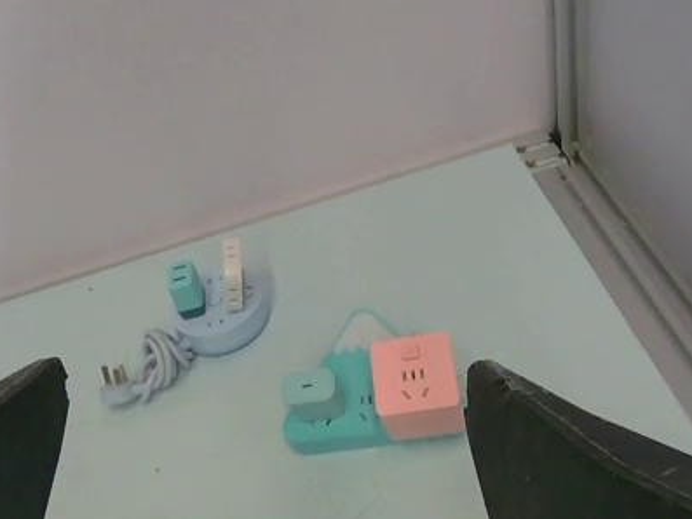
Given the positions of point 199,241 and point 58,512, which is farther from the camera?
point 199,241

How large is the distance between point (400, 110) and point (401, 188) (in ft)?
0.286

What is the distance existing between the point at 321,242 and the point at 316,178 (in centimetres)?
9.1

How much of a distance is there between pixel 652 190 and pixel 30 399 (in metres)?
0.645

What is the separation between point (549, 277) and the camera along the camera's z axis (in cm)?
65.4

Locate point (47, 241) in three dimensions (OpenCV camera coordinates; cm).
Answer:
(-36.4, -2.4, 79.2)

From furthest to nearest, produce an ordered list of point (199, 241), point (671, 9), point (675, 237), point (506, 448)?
point (199, 241) → point (675, 237) → point (671, 9) → point (506, 448)

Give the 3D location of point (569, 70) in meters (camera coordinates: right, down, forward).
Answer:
(0.233, -0.201, 0.761)

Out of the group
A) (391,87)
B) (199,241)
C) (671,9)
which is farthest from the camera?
(199,241)

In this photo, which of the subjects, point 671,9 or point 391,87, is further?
point 391,87

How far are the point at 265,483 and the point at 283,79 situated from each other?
410mm

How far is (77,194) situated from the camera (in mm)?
759

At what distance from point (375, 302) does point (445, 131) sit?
0.240 meters

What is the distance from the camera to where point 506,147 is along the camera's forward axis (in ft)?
2.661

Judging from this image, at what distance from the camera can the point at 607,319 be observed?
606mm

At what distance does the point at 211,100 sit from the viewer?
718 mm

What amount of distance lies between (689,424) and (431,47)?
1.424 ft

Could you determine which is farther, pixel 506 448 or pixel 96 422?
pixel 96 422

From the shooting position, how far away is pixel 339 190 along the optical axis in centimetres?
82.3

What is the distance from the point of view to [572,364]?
58.1 centimetres

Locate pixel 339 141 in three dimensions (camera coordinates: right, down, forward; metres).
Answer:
(-0.011, -0.134, 0.782)

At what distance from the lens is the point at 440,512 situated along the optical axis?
1.670 ft

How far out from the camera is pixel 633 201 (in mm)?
707
